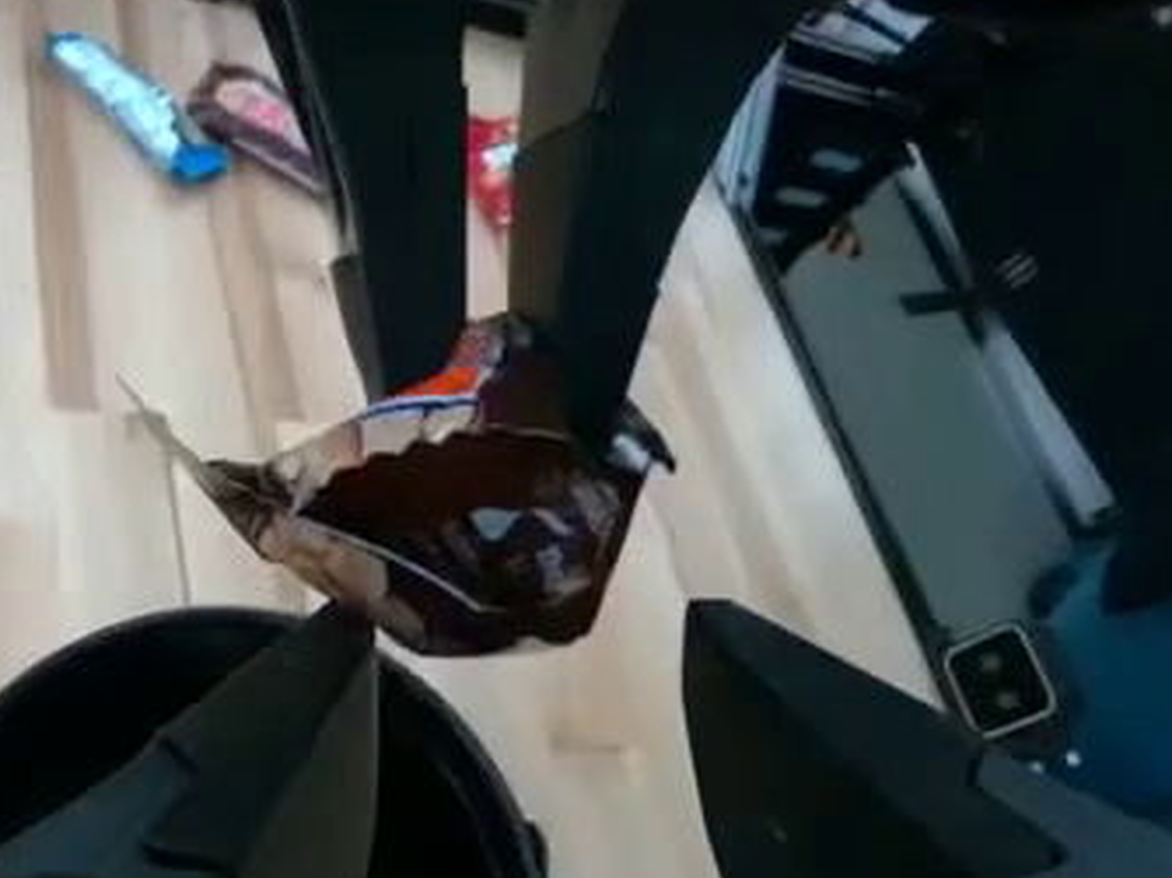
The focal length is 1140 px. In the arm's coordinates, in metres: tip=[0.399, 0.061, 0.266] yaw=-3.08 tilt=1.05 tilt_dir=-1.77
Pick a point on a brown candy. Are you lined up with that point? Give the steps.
Brown candy: pixel (442, 512)
Going straight down, the gripper lands at: (533, 650)
Gap right in the image ≈ -0.011 m
Gap up in the image ≈ 0.009 m
Image right, in the arm's axes = (cos(yaw), sin(yaw)) = (cos(-3.08), sin(-3.08)) = (-0.998, -0.062)
Image up, in the arm's axes = (-sin(yaw), cos(yaw)) = (0.062, -0.998)
Move = gap right × image right + gap up × image up = -0.011 × (-0.998, -0.062) + 0.009 × (0.062, -0.998) = (0.012, -0.008) m
New position = tip + move = (0.399, 0.061) + (0.012, -0.008) = (0.411, 0.053) m
Length of the move = √(0.012² + (-0.008)²) = 0.014 m
Lined up (within 0.02 m)? 0.014 < 0.02, so yes
